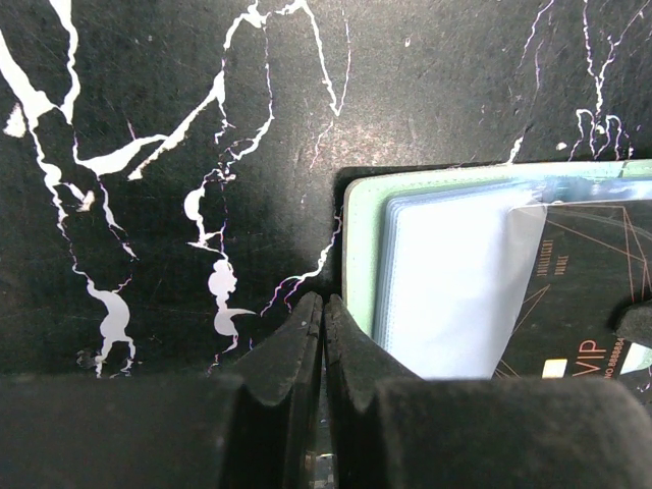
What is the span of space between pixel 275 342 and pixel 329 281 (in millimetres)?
52

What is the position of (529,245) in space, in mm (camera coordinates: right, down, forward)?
(68, 0, 146)

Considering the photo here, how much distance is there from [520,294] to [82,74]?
14.8 cm

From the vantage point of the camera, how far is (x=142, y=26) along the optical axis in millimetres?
102

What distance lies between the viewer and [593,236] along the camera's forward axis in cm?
14.7

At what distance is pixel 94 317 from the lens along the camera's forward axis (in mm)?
131

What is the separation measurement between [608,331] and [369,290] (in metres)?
0.095

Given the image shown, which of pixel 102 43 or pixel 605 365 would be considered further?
pixel 605 365

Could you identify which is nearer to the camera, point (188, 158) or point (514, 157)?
point (188, 158)

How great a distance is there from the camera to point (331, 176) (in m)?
0.131

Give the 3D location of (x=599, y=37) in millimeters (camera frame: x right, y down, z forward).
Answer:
(84, -64, 134)

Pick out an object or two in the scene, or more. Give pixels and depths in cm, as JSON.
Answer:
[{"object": "black credit card", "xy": [587, 275], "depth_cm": 15.3}]

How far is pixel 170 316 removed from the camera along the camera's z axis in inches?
5.42

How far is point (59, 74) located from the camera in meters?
0.102

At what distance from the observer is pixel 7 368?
0.430 feet

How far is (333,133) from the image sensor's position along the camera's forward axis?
0.125 meters

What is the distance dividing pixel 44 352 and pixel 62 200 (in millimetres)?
51

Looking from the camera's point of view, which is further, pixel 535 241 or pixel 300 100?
pixel 535 241
